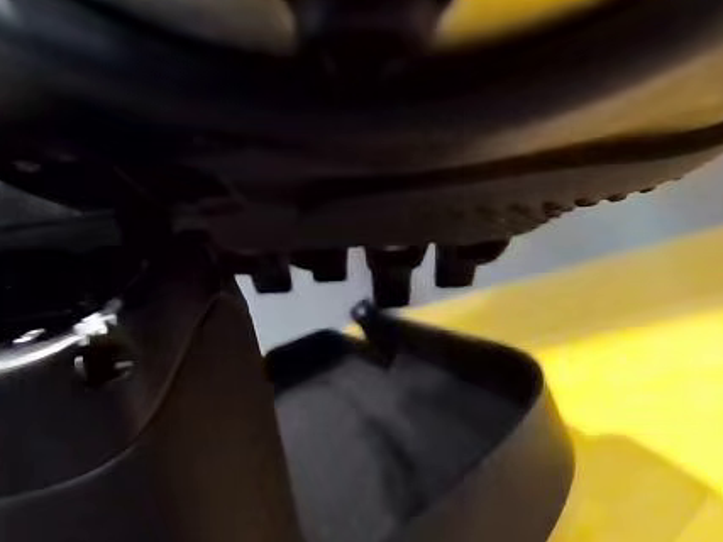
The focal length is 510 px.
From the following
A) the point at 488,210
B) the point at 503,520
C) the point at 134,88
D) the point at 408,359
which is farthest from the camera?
the point at 408,359

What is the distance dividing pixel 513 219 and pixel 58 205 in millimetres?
62

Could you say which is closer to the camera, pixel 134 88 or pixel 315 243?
pixel 134 88

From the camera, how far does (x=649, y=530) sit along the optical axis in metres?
0.146

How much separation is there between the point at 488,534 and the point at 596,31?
12.4 centimetres

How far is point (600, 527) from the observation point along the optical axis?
0.150 m

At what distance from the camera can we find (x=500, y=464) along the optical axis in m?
0.141

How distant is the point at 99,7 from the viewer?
5.1 centimetres

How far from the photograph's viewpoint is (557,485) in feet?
0.512

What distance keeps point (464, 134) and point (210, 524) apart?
0.180 ft

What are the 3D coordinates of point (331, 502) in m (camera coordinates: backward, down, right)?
(-0.176, 0.082, -0.011)

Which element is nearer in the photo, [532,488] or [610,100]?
[610,100]

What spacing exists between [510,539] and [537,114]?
0.123m

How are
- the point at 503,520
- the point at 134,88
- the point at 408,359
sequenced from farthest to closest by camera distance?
the point at 408,359 → the point at 503,520 → the point at 134,88

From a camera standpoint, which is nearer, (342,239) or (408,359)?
(342,239)

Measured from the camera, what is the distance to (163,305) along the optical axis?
0.058 meters

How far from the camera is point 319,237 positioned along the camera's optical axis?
0.073 metres

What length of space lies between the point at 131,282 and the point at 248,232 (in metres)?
0.017

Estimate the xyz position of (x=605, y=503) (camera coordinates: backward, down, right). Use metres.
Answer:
(-0.159, 0.071, 0.074)

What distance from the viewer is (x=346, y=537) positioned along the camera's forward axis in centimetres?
15.9

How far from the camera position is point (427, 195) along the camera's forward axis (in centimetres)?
6.8

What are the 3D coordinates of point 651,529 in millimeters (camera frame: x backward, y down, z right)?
(-146, 72, 80)
